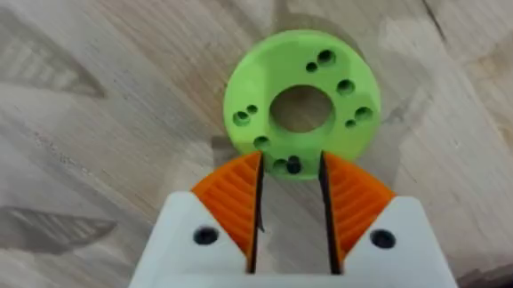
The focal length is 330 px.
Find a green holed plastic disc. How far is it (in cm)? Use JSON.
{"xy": [300, 57], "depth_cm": 16.7}
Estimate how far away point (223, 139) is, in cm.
21.1
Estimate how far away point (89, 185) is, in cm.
22.7
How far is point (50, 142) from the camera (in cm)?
21.1
